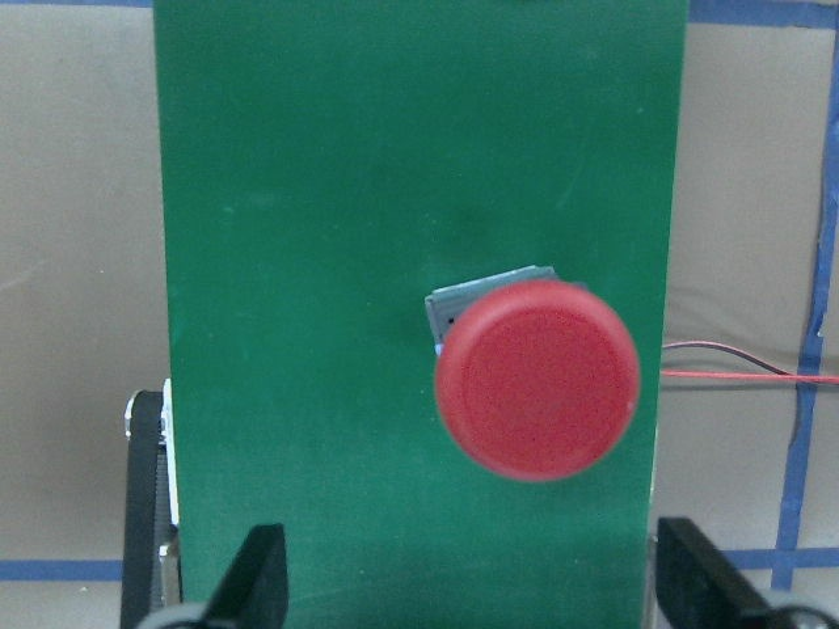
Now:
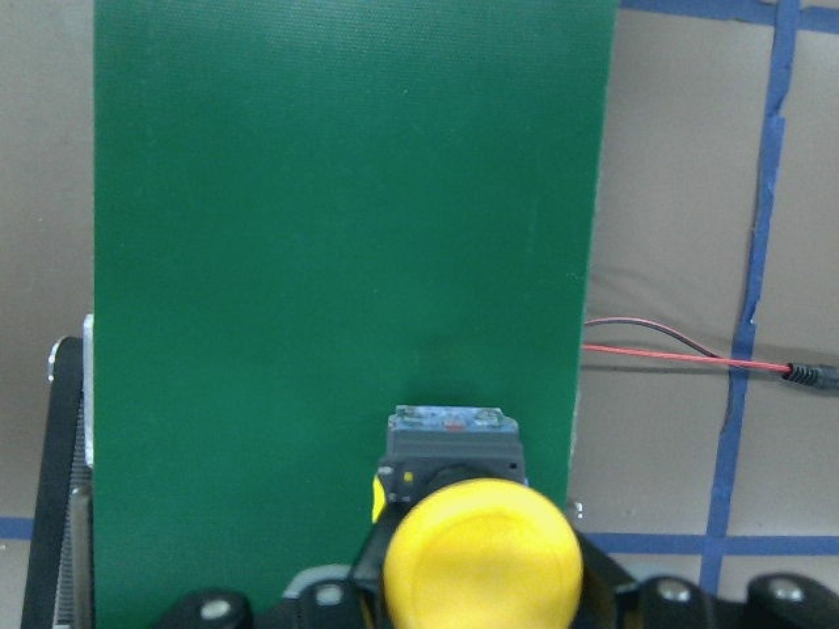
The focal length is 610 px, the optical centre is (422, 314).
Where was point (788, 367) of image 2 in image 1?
out of view
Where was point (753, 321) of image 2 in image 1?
[820, 333]
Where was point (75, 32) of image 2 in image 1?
[125, 83]
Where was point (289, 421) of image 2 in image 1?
[369, 474]
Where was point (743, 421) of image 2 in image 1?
[812, 434]
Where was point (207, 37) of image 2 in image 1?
[272, 100]
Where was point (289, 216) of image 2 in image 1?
[361, 274]
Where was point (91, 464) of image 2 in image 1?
[177, 523]
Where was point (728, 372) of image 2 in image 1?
[795, 386]
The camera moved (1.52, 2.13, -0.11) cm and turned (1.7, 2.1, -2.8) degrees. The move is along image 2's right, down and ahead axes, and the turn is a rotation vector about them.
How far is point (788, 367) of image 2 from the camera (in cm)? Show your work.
Same point in image 1: out of view, so can't triangulate
Estimated depth ≈ 27.2 cm
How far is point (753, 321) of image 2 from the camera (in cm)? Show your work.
Same point in image 1: (820, 333)
Lens distortion: small
Without the rotation = (820, 333) rotated by (-1.7, -2.1, 2.8) degrees = (788, 369)
Parallax in y = 369 − 321 = 48 px
Pixels from centre = 369 − 314 = 55 px
Depth = (focal length × move down − pixels from centre × move ahead) ÷ parallax = (610 × 2.13 − 55 × (-0.11)) ÷ 48 = (1299.3 − (-6.05)) ÷ 48 = 1305.35 ÷ 48 = 27.2 cm
